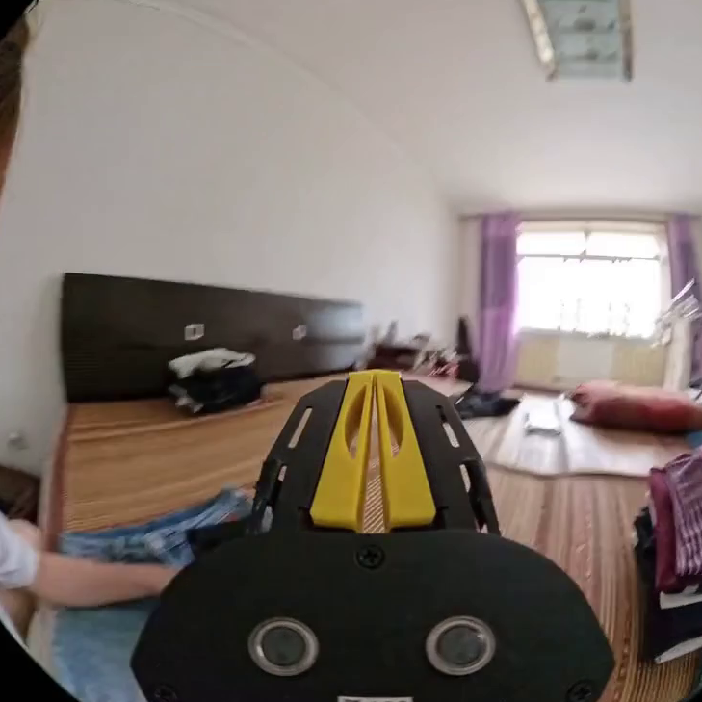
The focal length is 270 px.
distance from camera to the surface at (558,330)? About 312.7 cm
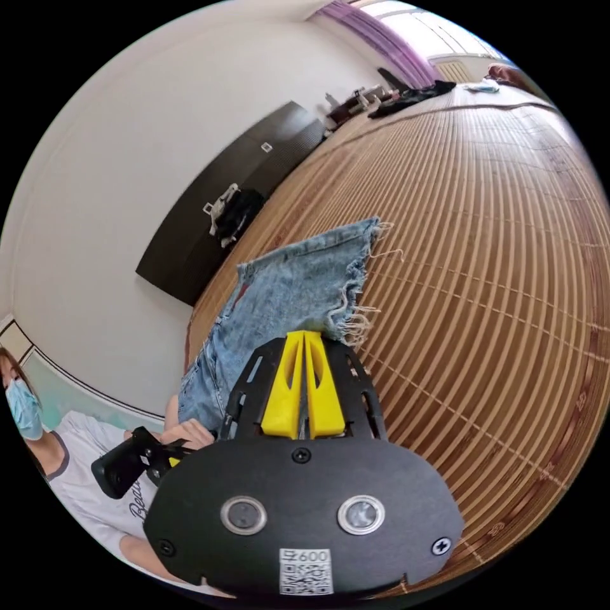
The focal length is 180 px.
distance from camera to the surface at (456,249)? About 11.7 cm
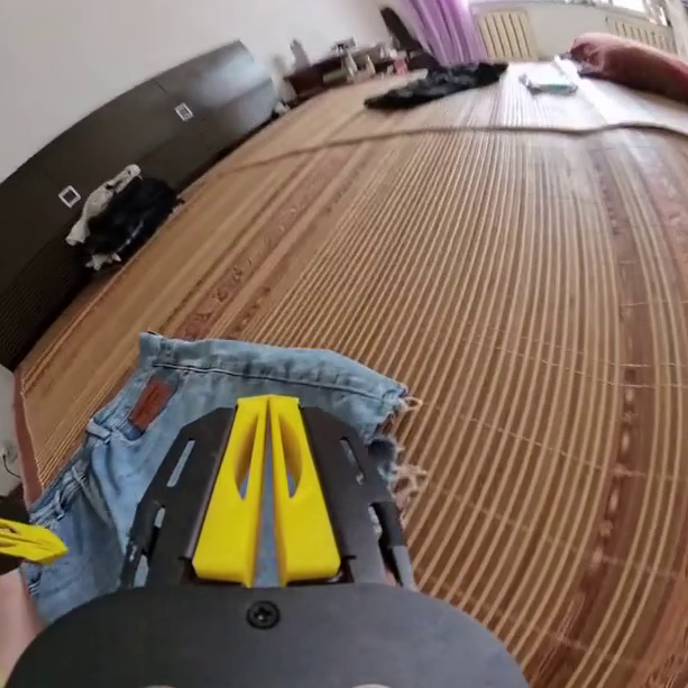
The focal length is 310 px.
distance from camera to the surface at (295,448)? About 8.8 cm
